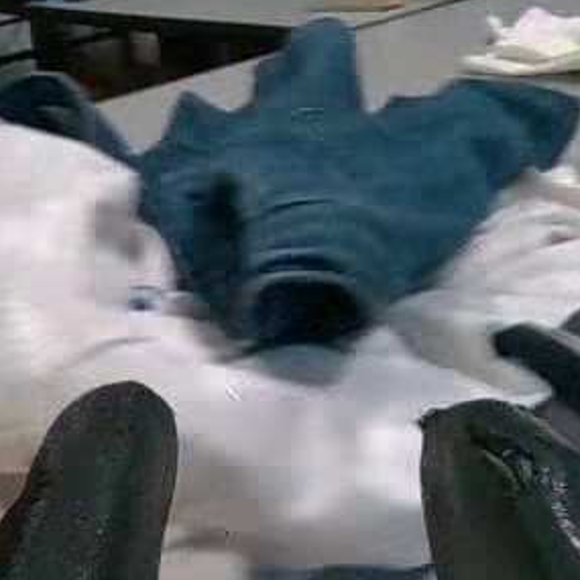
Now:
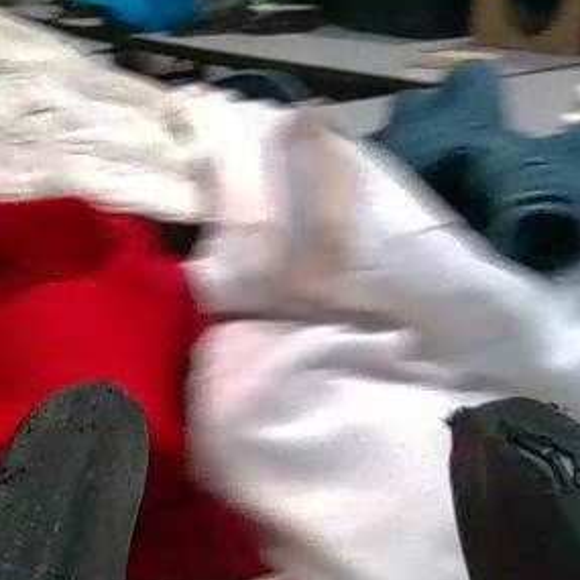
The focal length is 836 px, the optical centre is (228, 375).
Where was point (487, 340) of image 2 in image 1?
[200, 491]
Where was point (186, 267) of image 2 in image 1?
out of view
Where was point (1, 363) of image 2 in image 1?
out of view
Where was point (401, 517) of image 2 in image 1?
out of view
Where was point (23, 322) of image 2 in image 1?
out of view
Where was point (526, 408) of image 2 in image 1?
on the gripper
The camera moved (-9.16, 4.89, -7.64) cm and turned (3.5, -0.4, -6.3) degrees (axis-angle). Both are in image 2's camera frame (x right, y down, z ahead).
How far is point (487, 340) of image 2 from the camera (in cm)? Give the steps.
Match in image 1: (200, 491)
Lens distortion: small
Without the rotation = (200, 491) rotated by (-3.5, 0.4, 6.3) degrees = (190, 540)
Disparity in x = 190 − 487 = -297 px
Pixels from centre = 190 − 228 = -38 px
Depth = (focal length × move right − pixels from centre × move ahead) / disparity = (836 × (-9.16) − (-38) × (-7.64)) / (-297) = (-7657.76 − 290.32) / (-297) = -7948.08 / (-297) = 26.8 cm
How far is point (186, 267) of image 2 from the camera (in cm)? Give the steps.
Match in image 1: out of view, so can't triangulate
Depth by eye ≈ 28.3 cm
